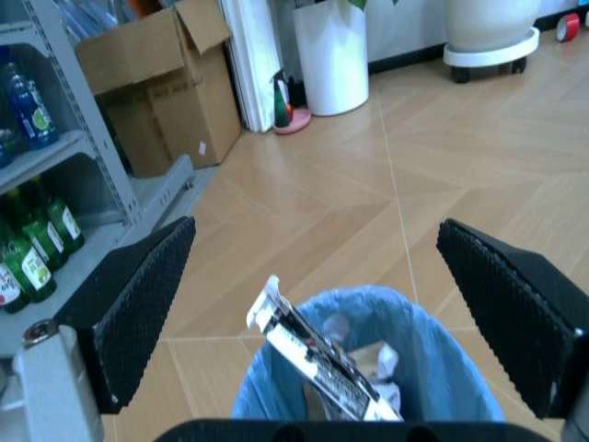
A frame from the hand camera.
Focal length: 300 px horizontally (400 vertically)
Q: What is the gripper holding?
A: Nothing
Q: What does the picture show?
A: A gripper's open black fingers are above a bin lined with a blue bag with rubbish in it, with a shelf of bottles, a cardboard box and white plant pots nearby.
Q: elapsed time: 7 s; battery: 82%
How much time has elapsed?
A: 7 s
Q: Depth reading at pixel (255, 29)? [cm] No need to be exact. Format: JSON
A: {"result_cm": 147}
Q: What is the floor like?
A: Light brown, wood-look flooring
